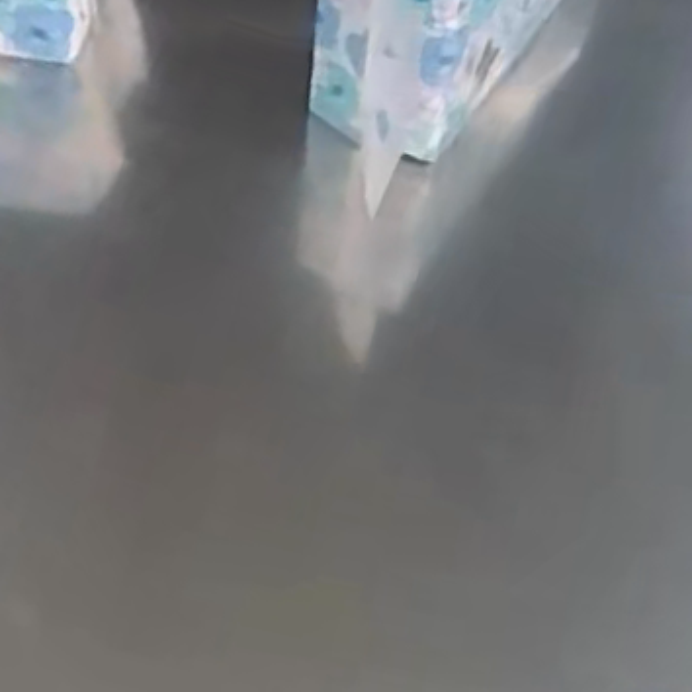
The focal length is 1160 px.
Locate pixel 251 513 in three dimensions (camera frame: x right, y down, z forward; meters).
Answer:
(-0.054, 0.094, 0.672)

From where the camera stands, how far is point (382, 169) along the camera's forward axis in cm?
66.2

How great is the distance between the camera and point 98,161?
805mm

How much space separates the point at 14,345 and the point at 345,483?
20.6 centimetres

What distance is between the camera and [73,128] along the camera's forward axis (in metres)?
0.78

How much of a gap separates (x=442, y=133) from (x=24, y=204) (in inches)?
13.34

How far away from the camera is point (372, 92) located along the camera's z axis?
26.15 inches

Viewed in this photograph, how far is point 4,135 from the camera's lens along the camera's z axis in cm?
78.8

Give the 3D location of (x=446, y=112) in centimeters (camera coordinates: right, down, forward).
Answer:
(5.9, -13.6, 66.7)

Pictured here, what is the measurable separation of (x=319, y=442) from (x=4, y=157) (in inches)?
12.56

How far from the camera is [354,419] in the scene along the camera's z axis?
26.92 inches

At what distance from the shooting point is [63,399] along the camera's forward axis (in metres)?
0.66

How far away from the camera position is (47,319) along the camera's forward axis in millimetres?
670

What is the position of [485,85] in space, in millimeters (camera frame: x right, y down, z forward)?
(88, -164, 719)

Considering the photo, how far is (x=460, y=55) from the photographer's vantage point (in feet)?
2.10
